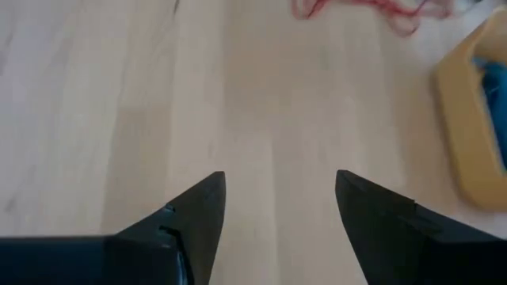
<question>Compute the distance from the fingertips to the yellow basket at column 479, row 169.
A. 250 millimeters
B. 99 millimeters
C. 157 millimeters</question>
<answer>A.</answer>
